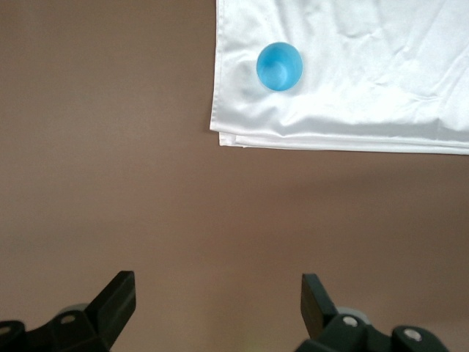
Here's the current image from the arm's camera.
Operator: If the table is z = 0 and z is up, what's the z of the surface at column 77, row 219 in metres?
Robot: about 0.000 m
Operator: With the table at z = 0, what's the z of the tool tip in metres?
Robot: about 0.409 m
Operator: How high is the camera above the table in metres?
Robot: about 0.559 m
